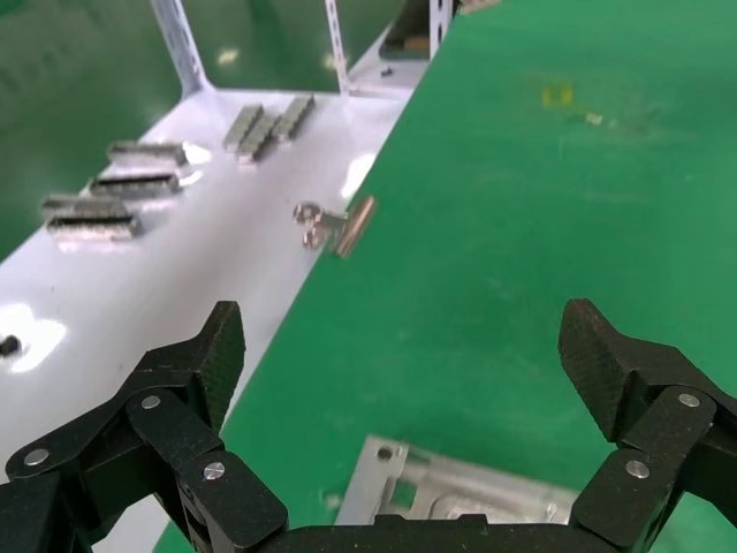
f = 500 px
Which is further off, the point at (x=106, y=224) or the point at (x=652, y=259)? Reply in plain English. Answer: The point at (x=106, y=224) is farther.
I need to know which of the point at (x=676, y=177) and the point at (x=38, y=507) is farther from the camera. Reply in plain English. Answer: The farther one is the point at (x=676, y=177).
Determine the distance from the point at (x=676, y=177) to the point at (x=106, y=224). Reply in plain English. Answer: roughly 62.8 centimetres
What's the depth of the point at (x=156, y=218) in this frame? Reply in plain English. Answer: The point at (x=156, y=218) sits about 64.6 centimetres away.
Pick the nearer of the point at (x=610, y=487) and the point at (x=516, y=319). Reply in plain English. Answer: The point at (x=610, y=487) is closer to the camera.
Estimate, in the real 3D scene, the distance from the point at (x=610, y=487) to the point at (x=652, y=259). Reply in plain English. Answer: Approximately 33.7 centimetres.
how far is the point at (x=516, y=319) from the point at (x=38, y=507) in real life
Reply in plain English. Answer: I'd say 30.3 centimetres.
